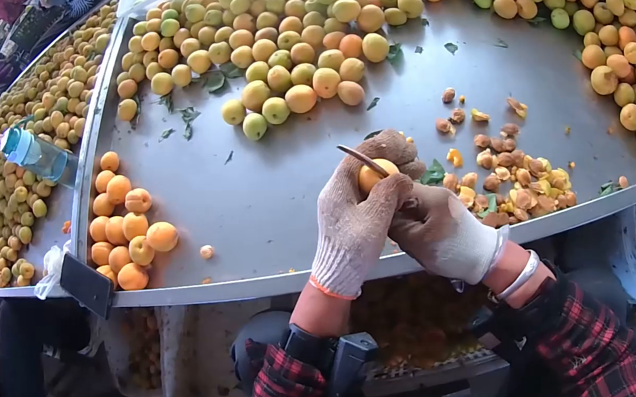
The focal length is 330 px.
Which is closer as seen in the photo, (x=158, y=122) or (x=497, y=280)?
(x=497, y=280)

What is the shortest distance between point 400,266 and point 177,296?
32.9 cm

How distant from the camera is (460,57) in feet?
1.622

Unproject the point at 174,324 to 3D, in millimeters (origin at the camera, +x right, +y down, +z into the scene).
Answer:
(-407, 360, 812)

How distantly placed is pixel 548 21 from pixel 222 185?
719 mm

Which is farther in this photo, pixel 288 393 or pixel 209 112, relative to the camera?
pixel 209 112

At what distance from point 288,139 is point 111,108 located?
492 millimetres

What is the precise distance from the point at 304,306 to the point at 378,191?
0.126 metres

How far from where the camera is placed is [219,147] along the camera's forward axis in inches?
22.11

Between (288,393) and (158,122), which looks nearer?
(288,393)

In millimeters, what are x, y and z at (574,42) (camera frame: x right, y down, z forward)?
(525, -316, 447)

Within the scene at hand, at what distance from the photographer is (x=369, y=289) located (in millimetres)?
701

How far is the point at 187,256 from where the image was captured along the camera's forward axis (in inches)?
20.26

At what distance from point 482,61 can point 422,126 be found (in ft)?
0.597

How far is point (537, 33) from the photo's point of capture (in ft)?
1.568

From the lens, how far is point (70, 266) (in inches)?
19.45

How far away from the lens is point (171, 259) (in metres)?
0.523

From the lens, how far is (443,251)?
0.260 meters

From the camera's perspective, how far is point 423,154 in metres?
0.459

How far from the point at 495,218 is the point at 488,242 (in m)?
0.149

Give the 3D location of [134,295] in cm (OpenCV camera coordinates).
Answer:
(-30.7, 16.4, 46.3)
